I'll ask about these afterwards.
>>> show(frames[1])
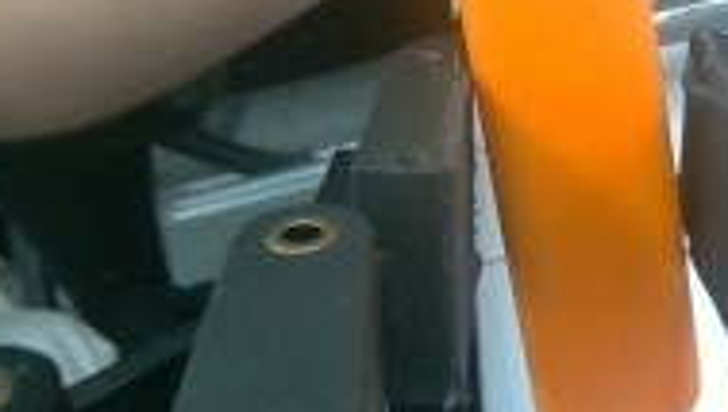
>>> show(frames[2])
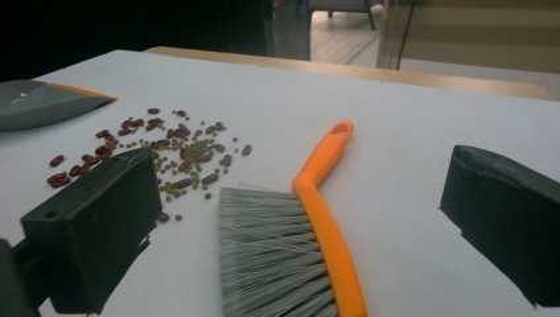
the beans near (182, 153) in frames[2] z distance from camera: 30 cm
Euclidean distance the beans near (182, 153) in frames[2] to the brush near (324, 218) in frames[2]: 17 cm
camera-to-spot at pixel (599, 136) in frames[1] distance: 9 cm
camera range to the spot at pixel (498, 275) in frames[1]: 32 cm
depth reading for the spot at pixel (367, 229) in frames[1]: 7 cm
